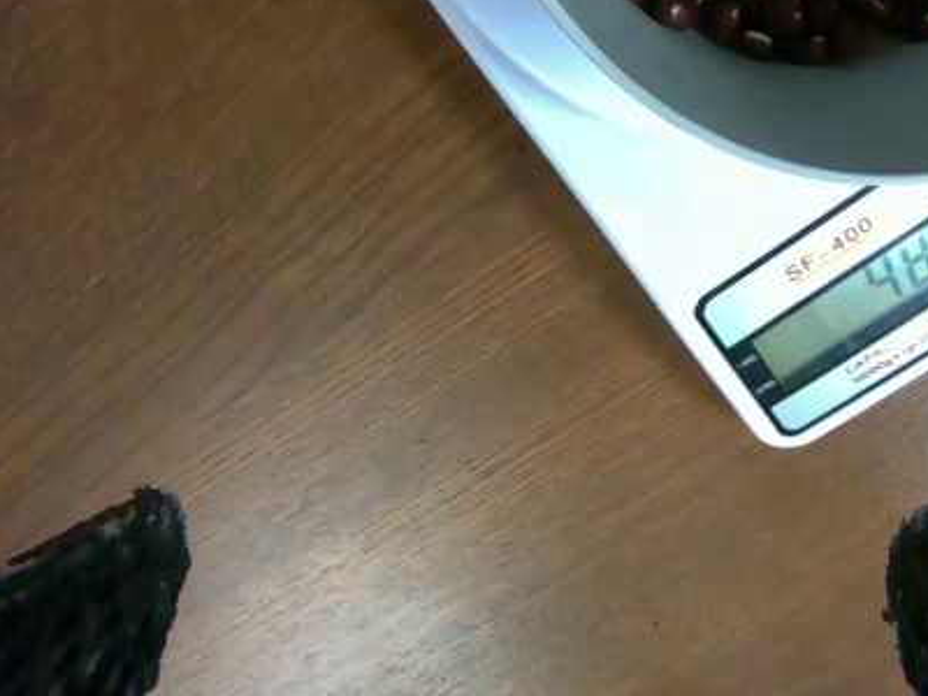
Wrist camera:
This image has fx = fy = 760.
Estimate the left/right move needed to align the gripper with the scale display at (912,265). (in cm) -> 8.8 cm right
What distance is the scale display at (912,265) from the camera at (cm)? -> 18.1 cm
